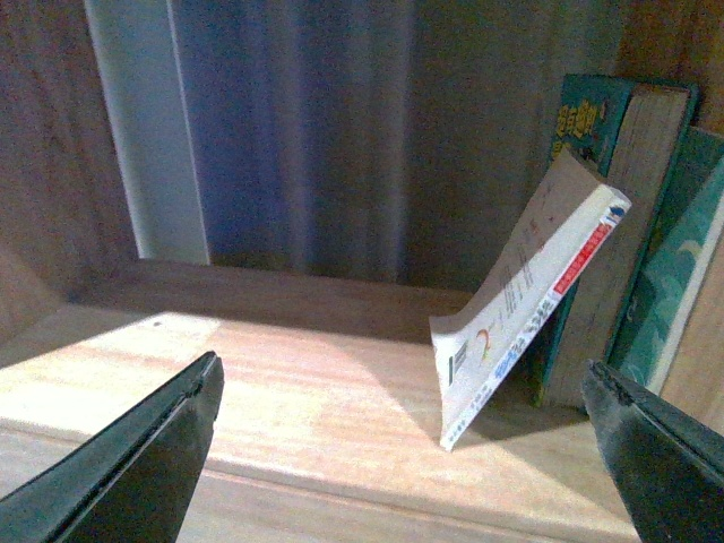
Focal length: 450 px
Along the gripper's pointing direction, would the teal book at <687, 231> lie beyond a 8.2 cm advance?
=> yes
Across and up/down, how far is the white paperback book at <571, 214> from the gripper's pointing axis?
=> 12.7 cm right; 4.1 cm down
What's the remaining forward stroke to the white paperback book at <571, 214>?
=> approximately 19.5 cm
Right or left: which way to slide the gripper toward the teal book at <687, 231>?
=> right
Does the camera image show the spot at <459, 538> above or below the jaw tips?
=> below
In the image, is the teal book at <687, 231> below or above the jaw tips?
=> above
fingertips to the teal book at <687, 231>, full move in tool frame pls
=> 17.9 cm right; 3.6 cm down; 15.9 cm forward
